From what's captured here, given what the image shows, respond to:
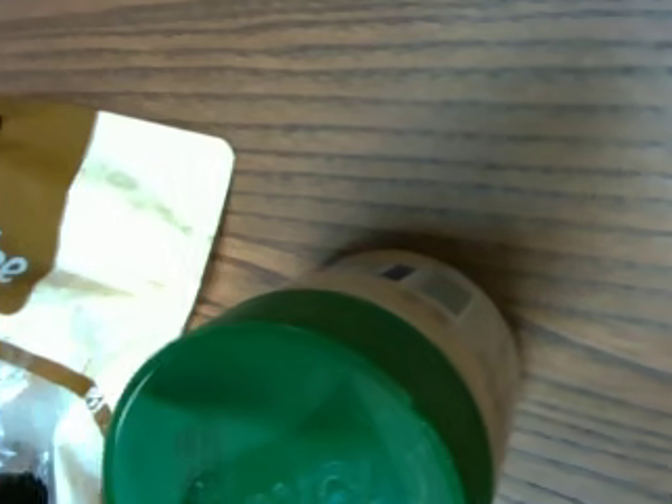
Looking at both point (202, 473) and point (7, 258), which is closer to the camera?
point (202, 473)

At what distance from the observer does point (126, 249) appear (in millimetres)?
196

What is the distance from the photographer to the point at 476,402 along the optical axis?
0.117 m

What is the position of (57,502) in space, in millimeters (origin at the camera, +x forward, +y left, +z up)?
(212, 87, -78)

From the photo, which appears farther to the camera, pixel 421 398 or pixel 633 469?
pixel 633 469

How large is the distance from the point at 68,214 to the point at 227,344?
11.4 cm

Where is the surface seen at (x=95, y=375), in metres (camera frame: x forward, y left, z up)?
(0.201, 0.070, -0.036)

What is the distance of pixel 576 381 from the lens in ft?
0.567

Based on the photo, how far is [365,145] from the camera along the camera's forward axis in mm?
183

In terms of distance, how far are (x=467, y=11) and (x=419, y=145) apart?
0.035 m

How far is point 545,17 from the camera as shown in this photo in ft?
0.538

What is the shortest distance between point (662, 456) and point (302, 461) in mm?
112

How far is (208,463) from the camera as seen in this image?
10.7cm

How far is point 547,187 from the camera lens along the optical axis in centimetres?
16.9

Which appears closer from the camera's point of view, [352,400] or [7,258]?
[352,400]

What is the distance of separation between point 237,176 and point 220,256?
0.95 inches

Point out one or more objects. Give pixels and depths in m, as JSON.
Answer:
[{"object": "green-lidded jar", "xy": [294, 467], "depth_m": 0.102}]

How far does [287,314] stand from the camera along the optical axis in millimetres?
109
